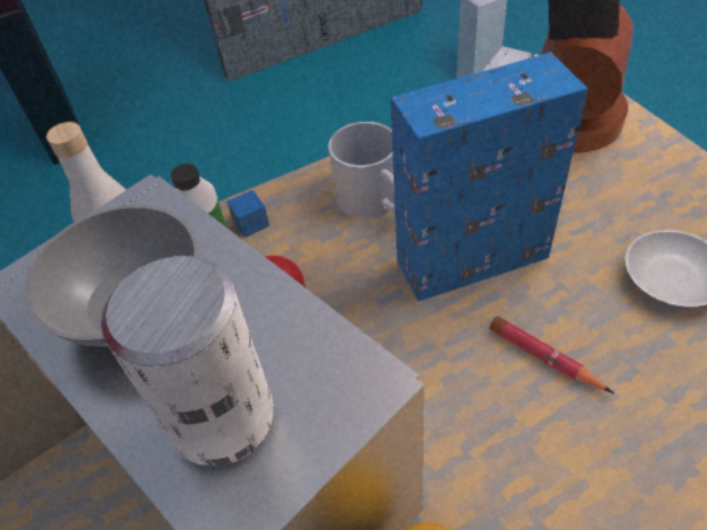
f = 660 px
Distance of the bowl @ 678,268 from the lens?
~73 cm
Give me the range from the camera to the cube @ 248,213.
~79 cm
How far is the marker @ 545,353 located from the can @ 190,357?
~44 cm
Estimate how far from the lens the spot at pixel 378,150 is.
~83 cm
